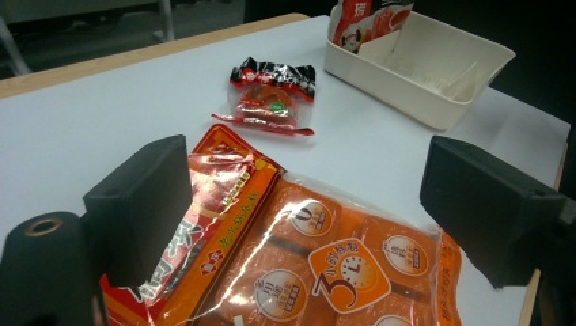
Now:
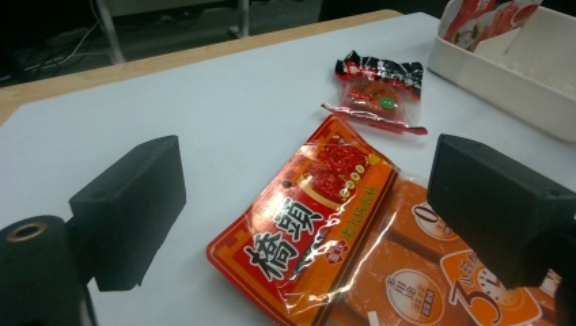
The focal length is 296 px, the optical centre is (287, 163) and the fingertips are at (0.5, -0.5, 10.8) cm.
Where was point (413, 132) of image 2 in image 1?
[302, 133]
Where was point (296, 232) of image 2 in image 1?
[173, 248]
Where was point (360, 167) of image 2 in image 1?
[245, 174]
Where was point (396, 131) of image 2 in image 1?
[287, 133]
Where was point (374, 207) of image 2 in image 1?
[253, 212]
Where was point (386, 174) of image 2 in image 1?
[269, 178]
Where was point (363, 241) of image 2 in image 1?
[238, 247]
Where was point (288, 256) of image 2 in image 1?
[162, 273]
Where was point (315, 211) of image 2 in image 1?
[195, 223]
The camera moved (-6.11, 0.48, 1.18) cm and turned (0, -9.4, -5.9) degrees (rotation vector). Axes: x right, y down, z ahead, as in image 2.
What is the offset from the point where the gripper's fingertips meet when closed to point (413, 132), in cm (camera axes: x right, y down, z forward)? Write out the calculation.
Match in image 1: (302, 133)
Lens distortion: small
Without the rotation = (302, 133) rotated by (0, 9.4, 5.9) degrees = (355, 137)
Shift in x = 355 - 413 = -58 px
Pixels from centre = 355 - 287 = 68 px
Depth = (focal length × move right - pixels from centre × move ahead) / shift = (296 × (-6.11) - 68 × 1.18) / (-58) = (-1808.56 - 80.24) / (-58) = -1888.8 / (-58) = 32.6 cm
Right of the camera = (x - centre x) × depth / focal length = (413 - 287) × 32.6 / 296 = 13.9 cm
Down from the camera = (y - centre y) × depth / focal length = (132 - 163) × 32.6 / 296 = -3.4 cm
Offset = (right, down, depth) - fingertips = (13.9, -3.4, 32.6) - (0.5, -0.5, 10.8) = (13.4, -2.9, 21.8) cm
Would closing now pinch that exact spot? no
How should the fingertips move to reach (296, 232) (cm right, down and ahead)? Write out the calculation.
Match in image 1: (173, 248)
Lens distortion: small
Without the rotation = (173, 248) rotated by (0, 9.4, 5.9) degrees = (218, 235)
Shift in x = 218 - 296 = -78 px
Pixels from centre = 218 - 287 = -69 px
Depth = (focal length × move right - pixels from centre × move ahead) / shift = (296 × (-6.11) - (-69) × 1.18) / (-78) = (-1808.56 - (-81.42)) / (-78) = -1727.14 / (-78) = 22.1 cm
Right of the camera = (x - centre x) × depth / focal length = (296 - 287) × 22.1 / 296 = 0.7 cm
Down from the camera = (y - centre y) × depth / focal length = (232 - 163) × 22.1 / 296 = 5.2 cm
Offset = (right, down, depth) - fingertips = (0.7, 5.2, 22.1) - (0.5, -0.5, 10.8) = (0.2, 5.7, 11.3) cm
Would closing now pinch that exact spot? no
